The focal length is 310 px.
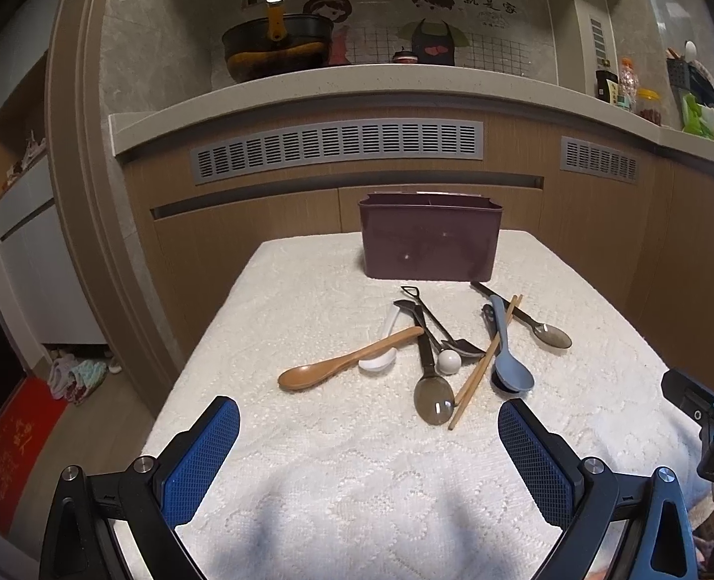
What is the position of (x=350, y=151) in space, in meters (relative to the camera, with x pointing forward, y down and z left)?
(0.540, -0.263, 0.013)

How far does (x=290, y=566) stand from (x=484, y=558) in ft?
0.375

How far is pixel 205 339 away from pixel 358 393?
7.90 inches

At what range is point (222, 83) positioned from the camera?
2.975 feet

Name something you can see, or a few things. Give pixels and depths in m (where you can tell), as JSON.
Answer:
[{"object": "dark purple utensil box", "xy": [428, 242], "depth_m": 0.385}, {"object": "white spoon", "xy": [381, 357], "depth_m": 0.277}, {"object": "table", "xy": [316, 469], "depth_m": 0.185}, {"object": "black pot", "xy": [272, 47]}, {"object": "wooden spoon", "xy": [342, 364], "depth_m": 0.268}, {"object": "blue spoon", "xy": [508, 360], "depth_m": 0.252}]

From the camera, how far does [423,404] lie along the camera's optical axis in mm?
228

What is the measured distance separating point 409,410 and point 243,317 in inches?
9.26

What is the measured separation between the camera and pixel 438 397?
0.759ft

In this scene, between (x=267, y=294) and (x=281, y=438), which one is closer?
(x=281, y=438)

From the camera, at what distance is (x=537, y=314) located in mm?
323

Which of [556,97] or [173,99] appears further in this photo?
[173,99]

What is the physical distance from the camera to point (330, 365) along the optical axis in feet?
0.873

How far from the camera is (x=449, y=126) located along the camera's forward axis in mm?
509

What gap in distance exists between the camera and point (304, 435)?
0.211m

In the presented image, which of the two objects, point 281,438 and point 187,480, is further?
point 281,438

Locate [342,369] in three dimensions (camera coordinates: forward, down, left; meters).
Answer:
(0.273, 0.072, 0.013)

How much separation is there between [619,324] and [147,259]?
94.2cm

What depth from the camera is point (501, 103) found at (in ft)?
1.568
